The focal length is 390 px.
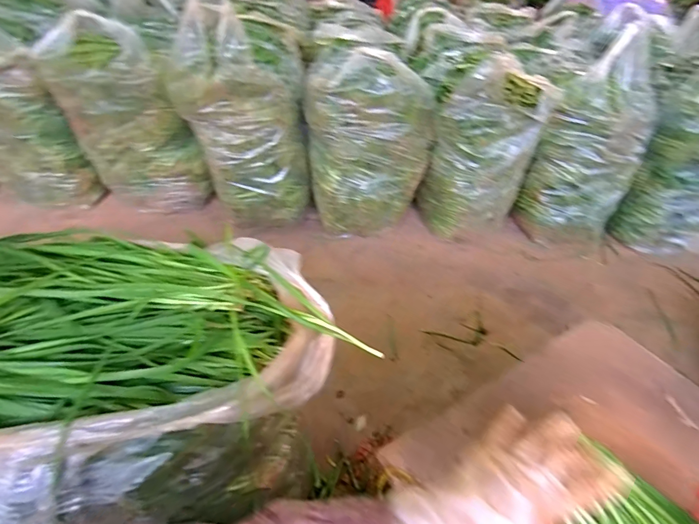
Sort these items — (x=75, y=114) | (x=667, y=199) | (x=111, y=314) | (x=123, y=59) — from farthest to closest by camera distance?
(x=667, y=199) → (x=75, y=114) → (x=123, y=59) → (x=111, y=314)

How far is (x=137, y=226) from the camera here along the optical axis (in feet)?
4.234

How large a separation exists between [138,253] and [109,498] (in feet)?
1.107

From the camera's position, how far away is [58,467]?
0.372 m

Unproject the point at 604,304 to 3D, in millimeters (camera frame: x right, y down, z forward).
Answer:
(726, 121, 1104)

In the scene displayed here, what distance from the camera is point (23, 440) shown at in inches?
14.68

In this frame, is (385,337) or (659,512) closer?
(659,512)

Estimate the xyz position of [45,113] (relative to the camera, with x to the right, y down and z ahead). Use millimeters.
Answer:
(-838, -409, 1072)

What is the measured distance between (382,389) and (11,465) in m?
0.651

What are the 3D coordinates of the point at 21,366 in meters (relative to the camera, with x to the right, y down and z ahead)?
(-0.353, 0.112, 0.418)

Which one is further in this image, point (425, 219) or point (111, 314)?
point (425, 219)

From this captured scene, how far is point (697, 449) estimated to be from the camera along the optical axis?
454mm

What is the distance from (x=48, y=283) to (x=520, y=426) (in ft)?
1.915

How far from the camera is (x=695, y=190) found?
1.133 m

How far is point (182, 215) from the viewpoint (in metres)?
1.293

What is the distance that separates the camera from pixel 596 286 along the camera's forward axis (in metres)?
1.165

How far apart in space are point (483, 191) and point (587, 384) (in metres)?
0.710

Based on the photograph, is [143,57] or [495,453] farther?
[143,57]

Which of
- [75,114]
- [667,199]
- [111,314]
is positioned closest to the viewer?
[111,314]

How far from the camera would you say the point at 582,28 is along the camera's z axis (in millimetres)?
1472

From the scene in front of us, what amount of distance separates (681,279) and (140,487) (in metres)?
1.454

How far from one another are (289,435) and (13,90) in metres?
1.123

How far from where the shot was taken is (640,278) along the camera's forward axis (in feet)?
4.051
